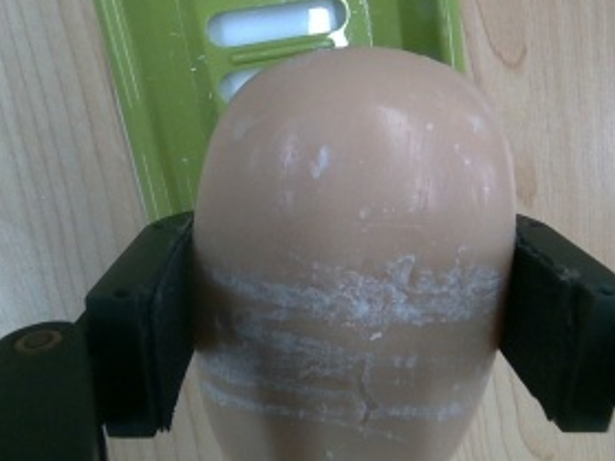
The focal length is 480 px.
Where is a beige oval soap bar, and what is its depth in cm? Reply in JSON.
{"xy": [355, 217], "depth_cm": 6.4}
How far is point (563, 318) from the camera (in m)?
0.071
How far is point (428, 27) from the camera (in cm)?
13.0
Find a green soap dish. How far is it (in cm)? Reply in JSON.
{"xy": [203, 25], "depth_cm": 13.6}
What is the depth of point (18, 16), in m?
0.142
